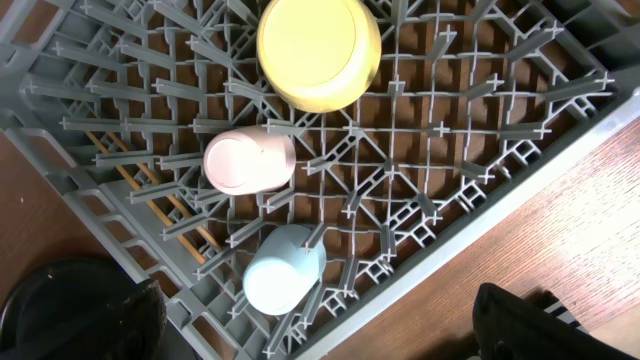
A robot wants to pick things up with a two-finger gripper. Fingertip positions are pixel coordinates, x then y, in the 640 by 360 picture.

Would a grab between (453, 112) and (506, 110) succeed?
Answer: No

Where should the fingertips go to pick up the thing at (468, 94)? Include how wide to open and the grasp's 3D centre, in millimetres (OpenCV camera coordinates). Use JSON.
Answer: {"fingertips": [[458, 71], [488, 118]], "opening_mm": 52, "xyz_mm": [146, -79, 301]}

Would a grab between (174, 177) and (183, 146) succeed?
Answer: Yes

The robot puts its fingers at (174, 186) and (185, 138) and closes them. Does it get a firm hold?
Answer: No

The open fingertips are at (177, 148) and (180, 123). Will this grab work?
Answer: No

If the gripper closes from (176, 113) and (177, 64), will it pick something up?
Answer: Yes

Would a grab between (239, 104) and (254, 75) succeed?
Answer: Yes

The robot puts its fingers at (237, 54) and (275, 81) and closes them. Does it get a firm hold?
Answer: No

